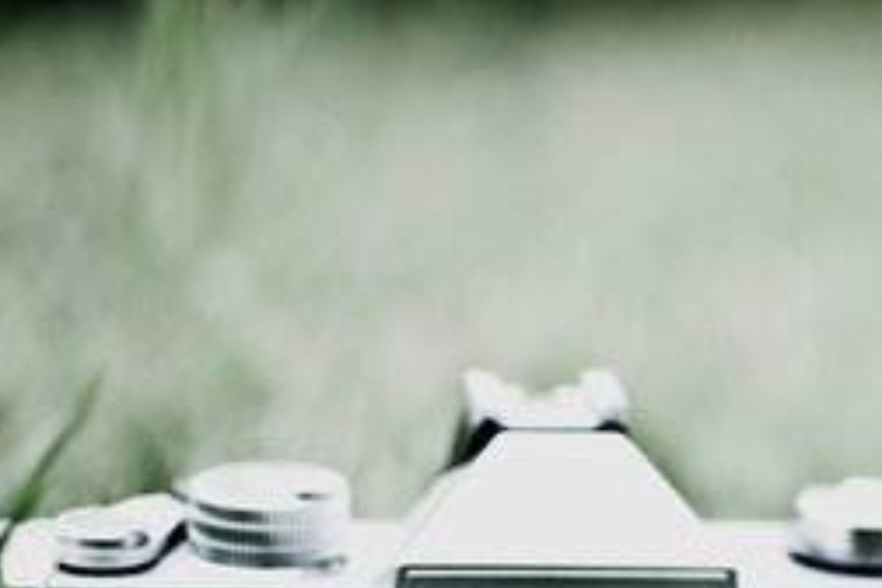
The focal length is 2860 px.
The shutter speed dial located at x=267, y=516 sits 38.6 centimetres from the camera.
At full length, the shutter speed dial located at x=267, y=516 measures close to 2.1 centimetres.
